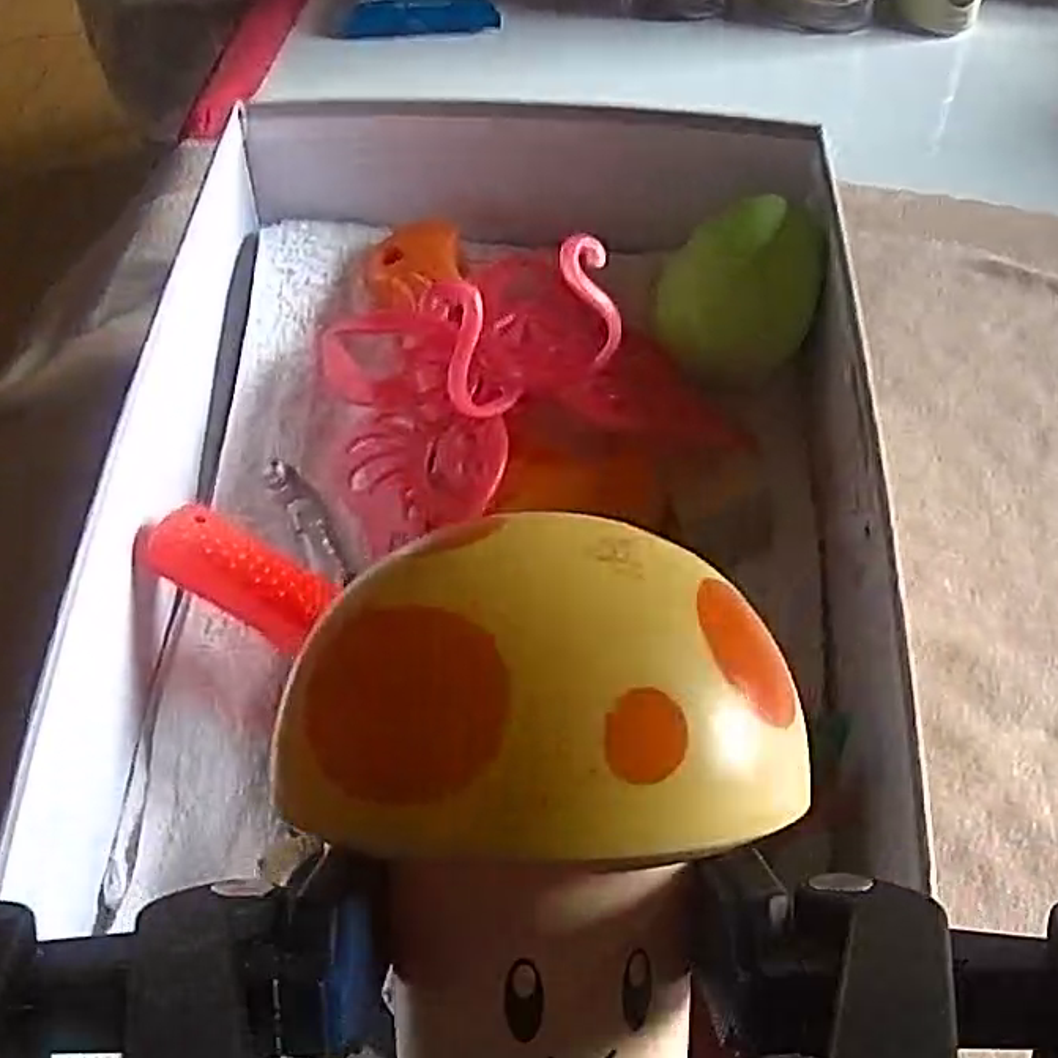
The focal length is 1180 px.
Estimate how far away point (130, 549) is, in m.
0.31
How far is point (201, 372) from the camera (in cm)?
36.4
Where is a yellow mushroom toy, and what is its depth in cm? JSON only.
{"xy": [540, 715], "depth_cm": 11.0}
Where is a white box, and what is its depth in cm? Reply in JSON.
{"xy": [513, 174], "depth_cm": 39.2}
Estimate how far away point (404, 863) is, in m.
0.12
